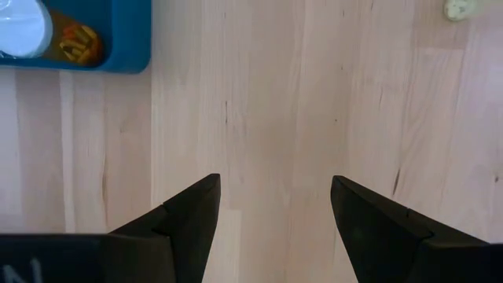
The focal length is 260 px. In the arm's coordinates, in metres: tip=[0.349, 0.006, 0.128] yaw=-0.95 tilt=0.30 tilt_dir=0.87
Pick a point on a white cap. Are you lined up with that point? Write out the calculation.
White cap: pixel (25, 16)
Spot straight below the gripper: (275, 156)
Offset right in the image ~ -0.174 m
Offset up in the image ~ 0.104 m
Image right, in the arm's axes = (cos(yaw), sin(yaw)) = (cos(-0.95), sin(-0.95)) = (0.582, -0.813)
Image up, in the arm's axes = (-sin(yaw), cos(yaw)) = (0.813, 0.582)
Move = offset right * image right + offset up * image up = -0.174 * (0.582, -0.813) + 0.104 * (0.813, 0.582) = (-0.017, 0.202) m
Target = tip + move = (0.349, 0.006) + (-0.017, 0.202) = (0.332, 0.208) m
Distance to move = sqrt((-0.017)**2 + 0.202**2) = 0.203 m
Lined up (within 0.02 m)? 0.203 >= 0.02, so no
